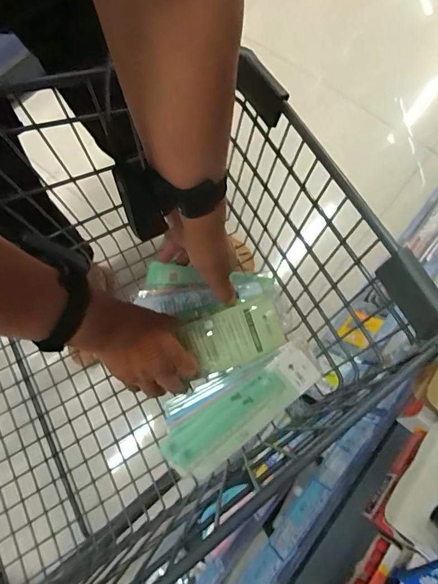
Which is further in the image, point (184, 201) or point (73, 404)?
point (73, 404)

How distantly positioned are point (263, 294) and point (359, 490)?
10.03 inches

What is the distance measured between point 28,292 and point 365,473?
0.33 m

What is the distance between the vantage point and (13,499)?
0.53m

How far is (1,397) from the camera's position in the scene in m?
0.57

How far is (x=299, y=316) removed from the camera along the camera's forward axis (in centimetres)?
53.2

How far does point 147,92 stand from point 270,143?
176 mm

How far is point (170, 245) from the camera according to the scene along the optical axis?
0.55m

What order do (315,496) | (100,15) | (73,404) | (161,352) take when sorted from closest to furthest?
(100,15)
(315,496)
(161,352)
(73,404)

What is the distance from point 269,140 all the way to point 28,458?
50.1cm

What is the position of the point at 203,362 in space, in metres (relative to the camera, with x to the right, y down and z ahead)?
(-0.021, 0.092, 0.531)

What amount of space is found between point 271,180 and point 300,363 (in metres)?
0.22

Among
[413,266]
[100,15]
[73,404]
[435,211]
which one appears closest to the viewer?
[100,15]

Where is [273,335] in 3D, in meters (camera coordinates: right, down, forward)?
(0.071, 0.056, 0.531)

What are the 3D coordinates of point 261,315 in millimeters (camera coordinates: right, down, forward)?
(55, 30, 528)

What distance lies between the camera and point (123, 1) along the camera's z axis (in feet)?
0.81

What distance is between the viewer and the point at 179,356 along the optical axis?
467 millimetres

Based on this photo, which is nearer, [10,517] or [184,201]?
[184,201]

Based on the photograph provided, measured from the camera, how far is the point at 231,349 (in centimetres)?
53.3

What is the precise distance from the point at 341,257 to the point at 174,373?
697mm

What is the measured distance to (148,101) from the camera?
30.5cm

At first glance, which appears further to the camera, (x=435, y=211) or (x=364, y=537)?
(x=435, y=211)

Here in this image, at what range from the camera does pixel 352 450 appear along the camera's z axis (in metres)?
0.38
